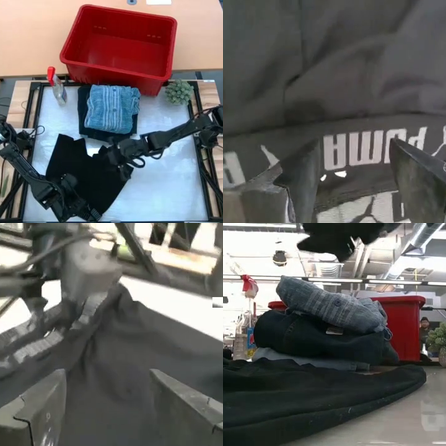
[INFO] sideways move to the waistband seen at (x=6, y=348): left: 13.1 cm
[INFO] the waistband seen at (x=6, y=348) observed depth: 32.0 cm
